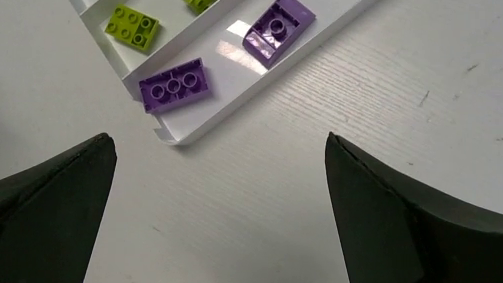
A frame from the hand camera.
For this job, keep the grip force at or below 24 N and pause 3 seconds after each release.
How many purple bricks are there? Two purple bricks
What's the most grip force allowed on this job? 24 N
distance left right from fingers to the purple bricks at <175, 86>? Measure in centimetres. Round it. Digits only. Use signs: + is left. 5
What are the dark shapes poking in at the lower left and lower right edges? The gripper's fingers
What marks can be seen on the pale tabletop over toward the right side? There are a few small dark scuffs or scratches on it.
